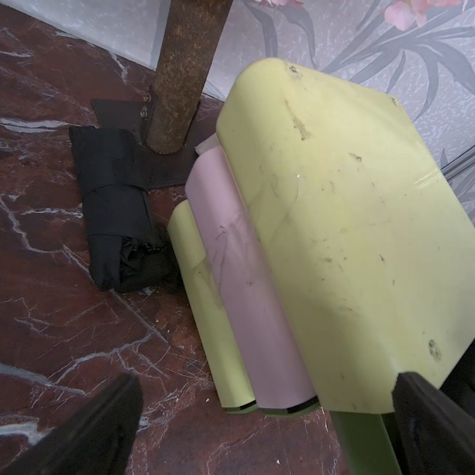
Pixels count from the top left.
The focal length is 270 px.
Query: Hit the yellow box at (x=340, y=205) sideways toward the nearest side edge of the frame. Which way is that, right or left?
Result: Right
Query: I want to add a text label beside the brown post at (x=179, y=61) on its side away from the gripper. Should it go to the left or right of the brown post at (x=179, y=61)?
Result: Left
